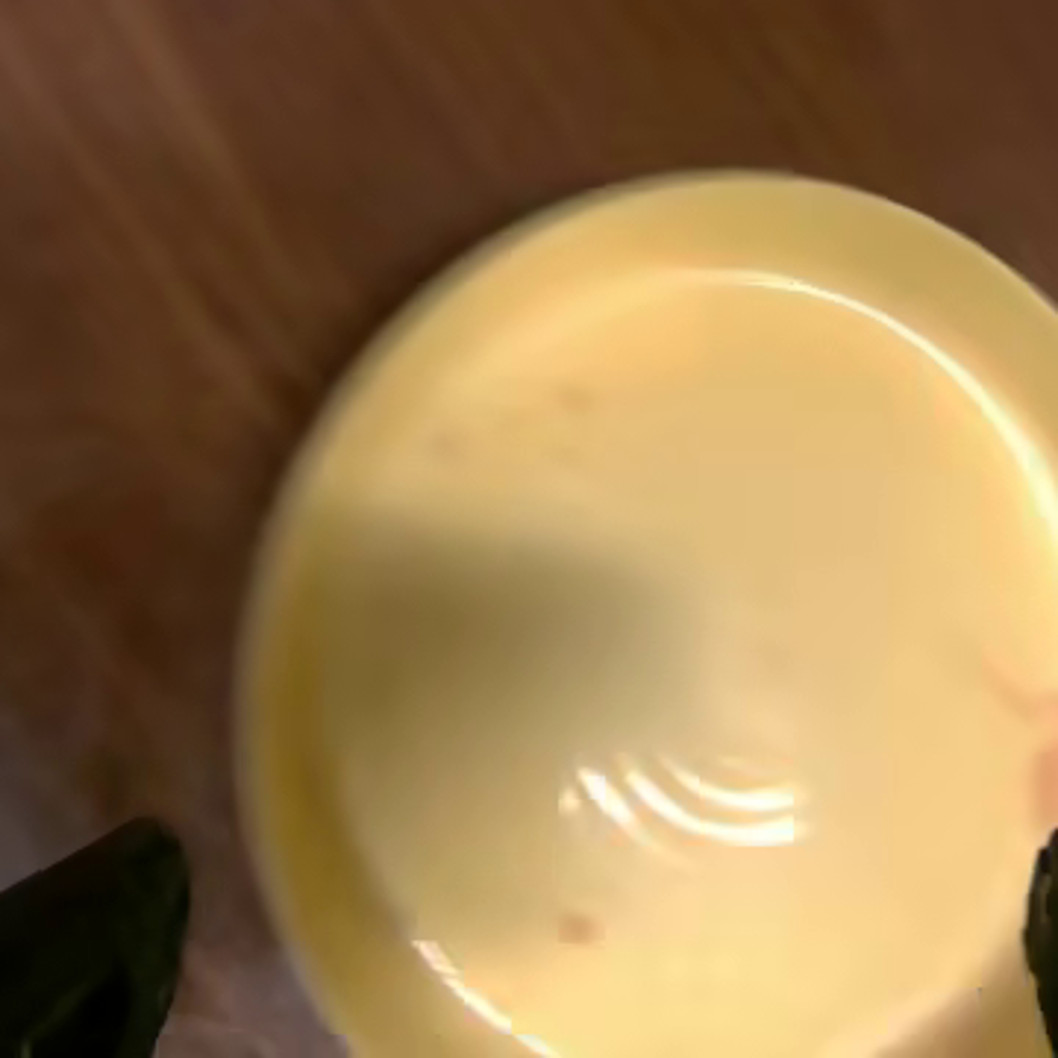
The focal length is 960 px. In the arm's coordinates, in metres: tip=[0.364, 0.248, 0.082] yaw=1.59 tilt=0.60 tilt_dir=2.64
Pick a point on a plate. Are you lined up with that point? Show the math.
Plate: at (724, 559)
Where the gripper would land if lowered vertically: (454, 737)
Offset right in the image ~ 0.056 m
Offset up in the image ~ 0.034 m
Image right, in the arm's axes = (cos(yaw), sin(yaw)) = (cos(1.59), sin(1.59)) = (-0.019, 1.000)
Image up, in the arm's axes = (-sin(yaw), cos(yaw)) = (-1.000, -0.019)
Move = offset right * image right + offset up * image up = 0.056 * (-0.019, 1.000) + 0.034 * (-1.000, -0.019) = (-0.035, 0.055) m
Goal = tip + move = (0.364, 0.248) + (-0.035, 0.055) = (0.329, 0.303) m
Distance to move = sqrt((-0.035)**2 + 0.055**2) = 0.065 m
Lined up (within 0.02 m)? 0.065 >= 0.02, so no
